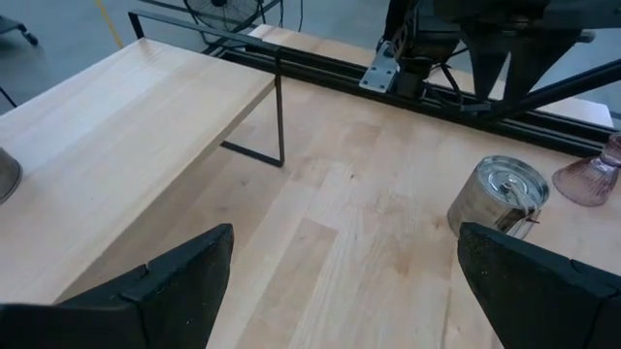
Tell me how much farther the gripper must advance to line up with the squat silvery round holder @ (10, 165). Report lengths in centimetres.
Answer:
approx. 13.2 centimetres
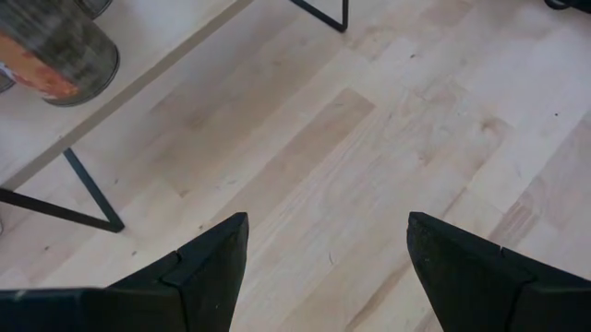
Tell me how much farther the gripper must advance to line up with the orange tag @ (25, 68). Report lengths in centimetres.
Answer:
approx. 12.2 centimetres
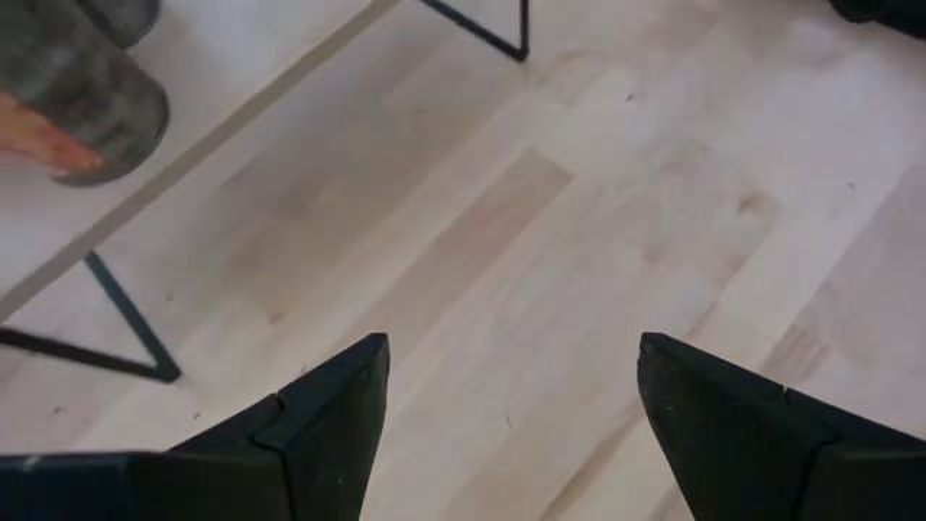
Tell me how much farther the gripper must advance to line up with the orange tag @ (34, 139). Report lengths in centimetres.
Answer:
approx. 12.2 centimetres
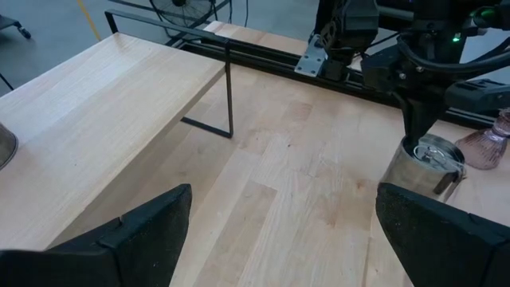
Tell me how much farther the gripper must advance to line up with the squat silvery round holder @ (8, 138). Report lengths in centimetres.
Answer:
approx. 13.1 centimetres
